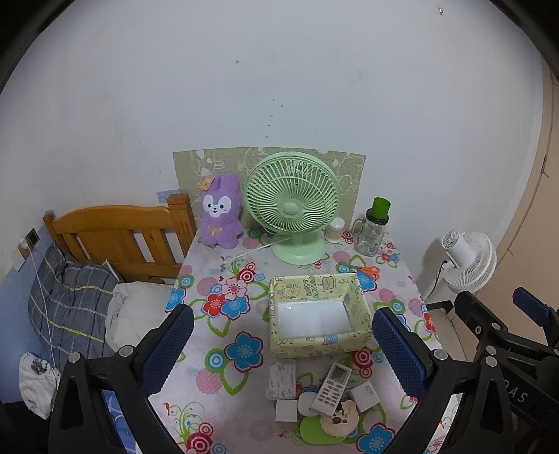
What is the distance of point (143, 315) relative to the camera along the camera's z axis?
0.508 meters

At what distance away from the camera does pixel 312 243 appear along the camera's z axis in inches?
26.22

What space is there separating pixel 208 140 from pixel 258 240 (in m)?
0.356

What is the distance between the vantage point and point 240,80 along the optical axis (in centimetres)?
44.0

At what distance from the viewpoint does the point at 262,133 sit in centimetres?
54.7

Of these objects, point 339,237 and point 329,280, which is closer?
point 329,280

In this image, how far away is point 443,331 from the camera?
3.700ft

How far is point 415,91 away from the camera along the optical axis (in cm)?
43.5

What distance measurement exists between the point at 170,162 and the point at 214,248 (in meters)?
0.319

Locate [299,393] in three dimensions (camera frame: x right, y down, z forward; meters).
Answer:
(0.035, 0.294, 0.348)

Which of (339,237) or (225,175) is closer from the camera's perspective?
(225,175)

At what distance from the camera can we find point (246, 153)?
584 mm

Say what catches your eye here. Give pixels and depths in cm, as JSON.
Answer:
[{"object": "yellow patterned box", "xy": [320, 344], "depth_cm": 35.2}, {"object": "purple plush rabbit", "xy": [221, 213], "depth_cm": 60.5}, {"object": "green fan", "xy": [292, 206], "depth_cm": 45.0}, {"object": "green cup", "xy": [380, 207], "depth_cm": 55.3}, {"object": "white remote control", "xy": [331, 389], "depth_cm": 32.6}]

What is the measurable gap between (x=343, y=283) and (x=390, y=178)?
1.365ft

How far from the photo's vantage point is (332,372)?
0.365 metres

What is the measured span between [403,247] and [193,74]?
1010 mm

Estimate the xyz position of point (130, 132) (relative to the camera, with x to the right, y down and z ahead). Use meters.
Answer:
(-0.486, -0.359, 0.489)
